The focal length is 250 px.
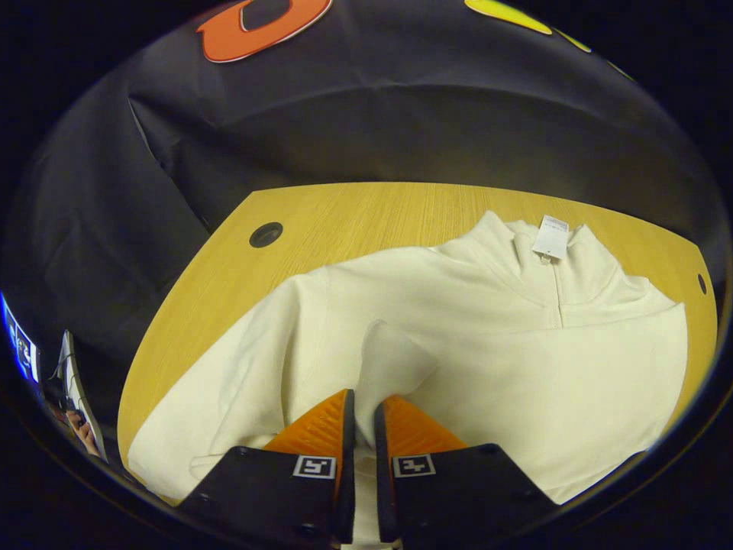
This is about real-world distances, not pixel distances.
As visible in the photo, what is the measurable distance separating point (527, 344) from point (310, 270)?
23.1 cm

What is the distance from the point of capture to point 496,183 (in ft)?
1.043

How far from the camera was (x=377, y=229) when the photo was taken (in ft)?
0.967

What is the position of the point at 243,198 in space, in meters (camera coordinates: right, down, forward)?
(-0.280, -0.200, 0.482)

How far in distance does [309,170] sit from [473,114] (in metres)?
0.291

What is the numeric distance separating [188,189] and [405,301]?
2.043 ft

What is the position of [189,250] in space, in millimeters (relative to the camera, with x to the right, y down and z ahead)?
(-475, -77, 532)

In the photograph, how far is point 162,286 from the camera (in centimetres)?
51.9

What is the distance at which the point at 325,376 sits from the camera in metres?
0.170

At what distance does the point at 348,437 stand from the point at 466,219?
0.286m

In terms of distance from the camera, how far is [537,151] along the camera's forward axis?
0.795ft

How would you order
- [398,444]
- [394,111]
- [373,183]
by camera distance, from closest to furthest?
[398,444] < [394,111] < [373,183]

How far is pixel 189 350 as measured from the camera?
22.2 centimetres

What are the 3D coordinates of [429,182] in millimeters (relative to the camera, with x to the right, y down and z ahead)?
(99, -164, 350)

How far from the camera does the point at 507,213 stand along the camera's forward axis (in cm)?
27.6

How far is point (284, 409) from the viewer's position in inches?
5.91

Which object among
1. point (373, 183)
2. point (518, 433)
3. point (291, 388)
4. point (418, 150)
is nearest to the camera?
point (518, 433)

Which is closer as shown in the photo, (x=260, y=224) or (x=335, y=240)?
(x=335, y=240)

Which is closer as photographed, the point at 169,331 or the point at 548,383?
the point at 548,383

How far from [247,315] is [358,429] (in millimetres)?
184

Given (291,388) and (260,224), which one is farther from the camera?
(260,224)

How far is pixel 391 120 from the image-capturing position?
279 mm

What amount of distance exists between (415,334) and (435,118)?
0.309 m
